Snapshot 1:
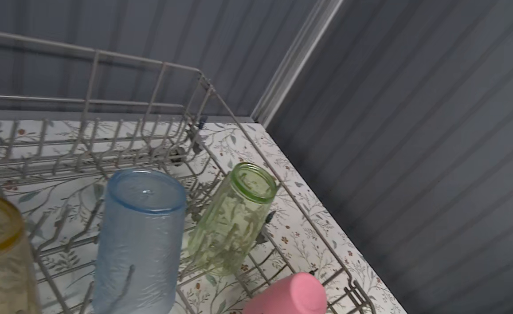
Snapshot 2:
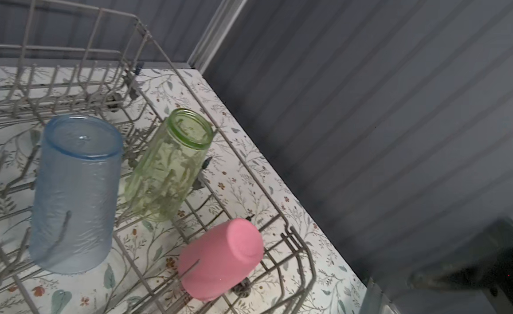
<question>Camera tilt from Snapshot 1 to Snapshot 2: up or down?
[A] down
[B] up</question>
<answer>[A]</answer>
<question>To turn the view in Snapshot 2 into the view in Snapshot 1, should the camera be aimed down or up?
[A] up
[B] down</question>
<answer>[A]</answer>
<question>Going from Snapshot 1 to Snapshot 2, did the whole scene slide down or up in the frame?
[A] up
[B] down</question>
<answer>[A]</answer>
